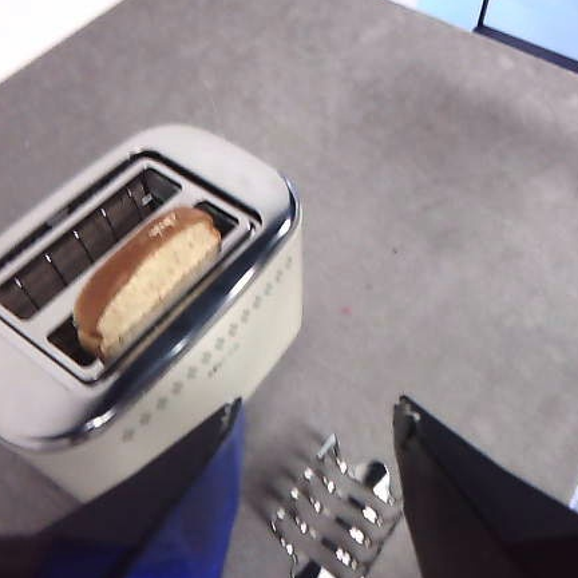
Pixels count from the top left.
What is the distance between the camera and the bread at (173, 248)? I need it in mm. 358 mm.
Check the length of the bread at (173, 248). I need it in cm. 10.5 cm.
